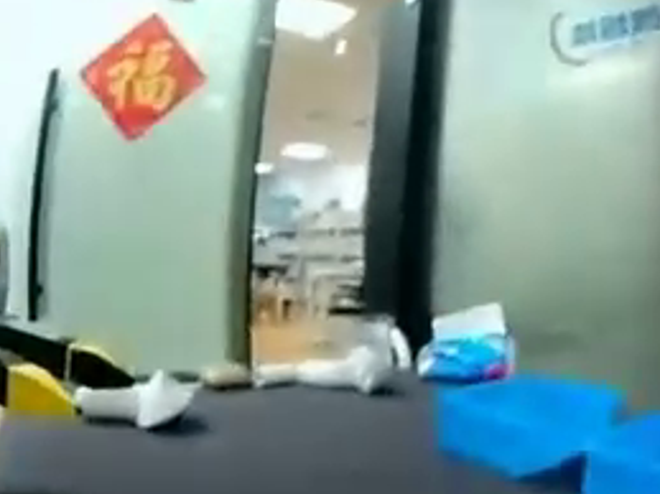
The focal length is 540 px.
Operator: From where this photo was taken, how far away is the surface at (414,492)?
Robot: 38.0 centimetres
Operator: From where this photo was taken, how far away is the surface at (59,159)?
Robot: 162.7 centimetres
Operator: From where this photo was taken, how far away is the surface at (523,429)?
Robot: 39.6 centimetres
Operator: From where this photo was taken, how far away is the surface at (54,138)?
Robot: 161.7 centimetres
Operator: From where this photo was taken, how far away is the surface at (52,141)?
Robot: 161.5 centimetres
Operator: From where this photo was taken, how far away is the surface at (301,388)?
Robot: 70.9 centimetres
